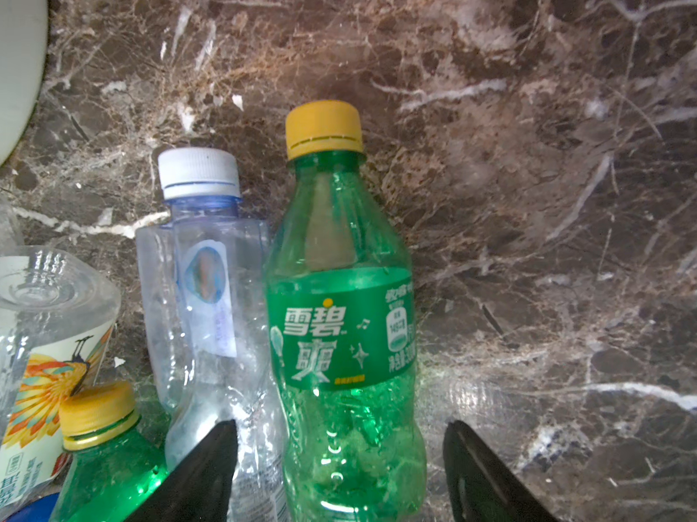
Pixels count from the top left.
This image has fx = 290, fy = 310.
Query: If the green bottle seen at column 340, row 262 and the white cap seen at column 198, row 171 swapped places, which one would move leftward in the picture, the green bottle seen at column 340, row 262 or the white cap seen at column 198, row 171?
[1] the green bottle [2] the white cap
Result: [1]
Query: Would a block dropped immediately to the image-right of the yellow cap seen at column 323, row 124 crowd the space between the yellow cap seen at column 323, row 124 and the white cap seen at column 198, row 171?
[1] yes [2] no
Result: [2]
Query: If a printer prints this photo starting from its bottom edge, which of the green bottle seen at column 340, row 262 or the yellow cap seen at column 323, row 124 gets printed first?
[1] the yellow cap [2] the green bottle
Result: [2]
